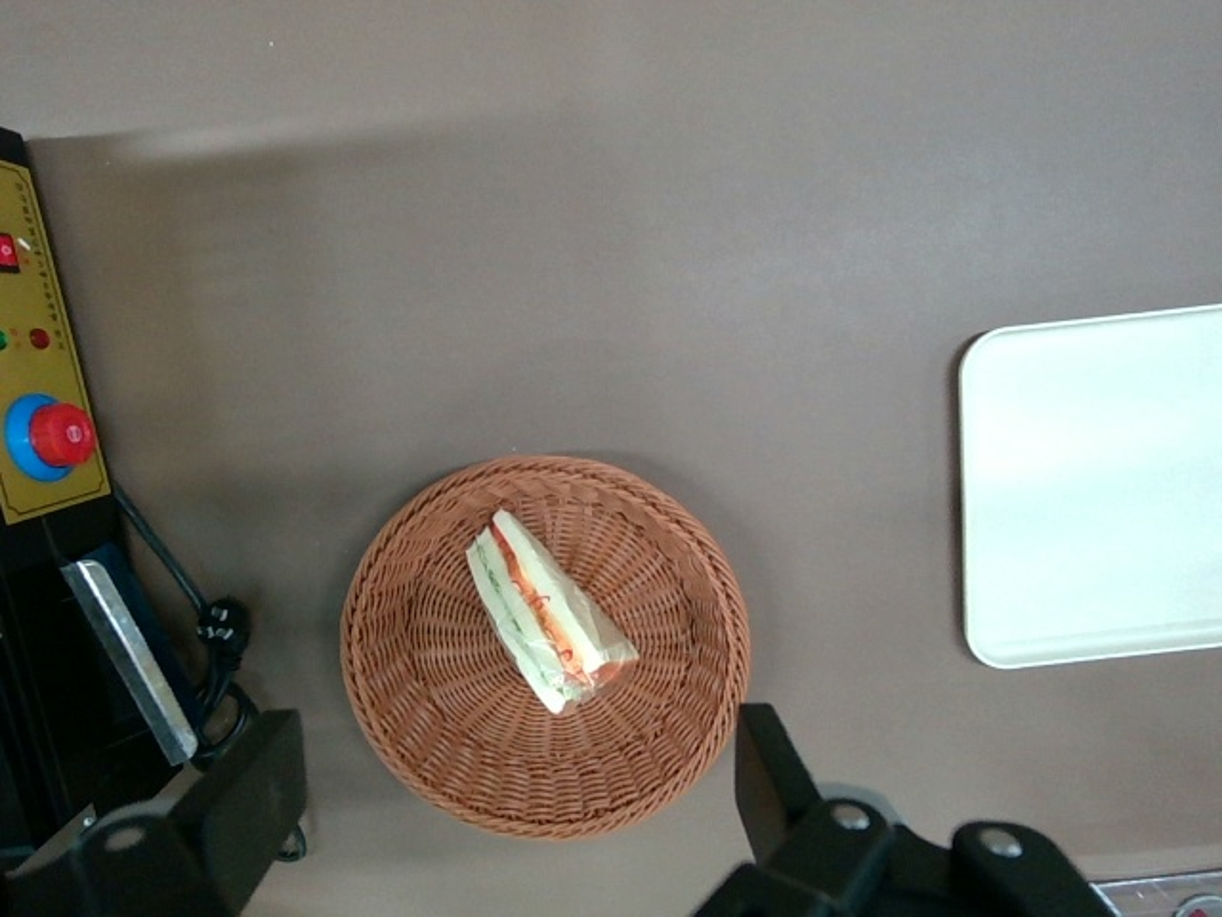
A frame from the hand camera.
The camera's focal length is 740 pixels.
Question: i wonder if the reddish-brown wicker basket is wider than 6 inches
Answer: yes

